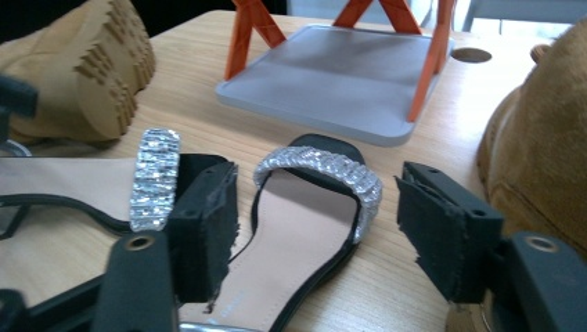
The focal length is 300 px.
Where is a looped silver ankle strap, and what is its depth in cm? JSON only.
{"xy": [158, 155], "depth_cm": 23.7}
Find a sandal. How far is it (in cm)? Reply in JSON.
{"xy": [319, 195], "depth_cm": 22.7}
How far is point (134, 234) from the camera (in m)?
0.070
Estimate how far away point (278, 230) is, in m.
0.205
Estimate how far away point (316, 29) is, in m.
0.502
